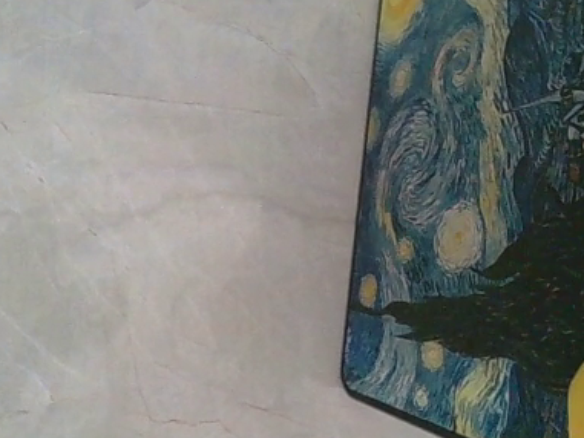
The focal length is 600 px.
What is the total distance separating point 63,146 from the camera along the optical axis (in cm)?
28.5

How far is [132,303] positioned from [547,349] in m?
0.189

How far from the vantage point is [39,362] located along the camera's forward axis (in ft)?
0.903

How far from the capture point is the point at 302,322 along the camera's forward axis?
0.328 meters

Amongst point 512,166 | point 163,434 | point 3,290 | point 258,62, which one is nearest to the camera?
point 512,166

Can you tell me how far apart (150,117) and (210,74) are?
0.039 m

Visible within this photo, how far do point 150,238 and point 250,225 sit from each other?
5.2 centimetres

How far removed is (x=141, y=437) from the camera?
11.48 inches

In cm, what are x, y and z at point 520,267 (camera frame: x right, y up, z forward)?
(9.0, -1.9, 23.4)

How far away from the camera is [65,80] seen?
287mm

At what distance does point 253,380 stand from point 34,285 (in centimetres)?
11.9

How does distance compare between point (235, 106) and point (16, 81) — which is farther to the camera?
point (235, 106)

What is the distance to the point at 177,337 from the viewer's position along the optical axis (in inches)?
11.85

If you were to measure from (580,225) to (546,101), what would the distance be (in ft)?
0.179

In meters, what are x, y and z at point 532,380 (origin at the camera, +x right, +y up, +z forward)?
(0.090, -0.061, 0.219)

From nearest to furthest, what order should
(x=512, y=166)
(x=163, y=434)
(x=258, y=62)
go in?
(x=512, y=166) < (x=163, y=434) < (x=258, y=62)

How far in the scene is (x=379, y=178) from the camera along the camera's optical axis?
0.334m

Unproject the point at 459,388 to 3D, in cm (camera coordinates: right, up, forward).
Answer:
(7.2, -7.3, 25.3)

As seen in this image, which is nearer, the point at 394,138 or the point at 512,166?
the point at 512,166

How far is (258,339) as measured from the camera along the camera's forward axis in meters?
0.318

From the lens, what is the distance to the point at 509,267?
23.9cm

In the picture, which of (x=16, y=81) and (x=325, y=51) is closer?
(x=16, y=81)
